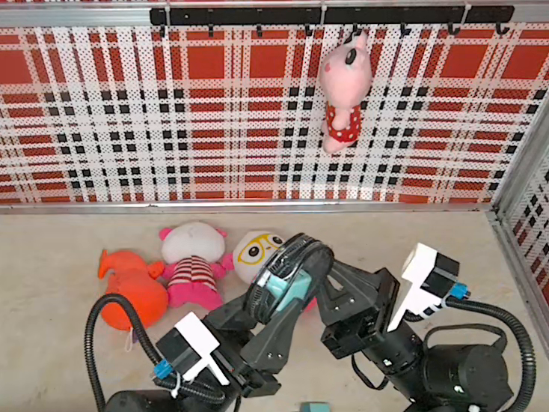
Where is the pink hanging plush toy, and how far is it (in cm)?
(346, 67), 91.3 cm
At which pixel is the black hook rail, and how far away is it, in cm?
(245, 15), 90.3 cm
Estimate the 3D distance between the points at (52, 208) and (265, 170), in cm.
50.8
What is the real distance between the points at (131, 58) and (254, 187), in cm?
41.9
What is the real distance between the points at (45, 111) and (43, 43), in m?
0.15
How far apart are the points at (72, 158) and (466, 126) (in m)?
0.83
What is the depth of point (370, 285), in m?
0.58
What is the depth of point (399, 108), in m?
1.10
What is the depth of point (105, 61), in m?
1.01
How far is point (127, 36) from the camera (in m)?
0.97
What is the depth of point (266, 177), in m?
1.28
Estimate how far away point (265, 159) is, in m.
1.21
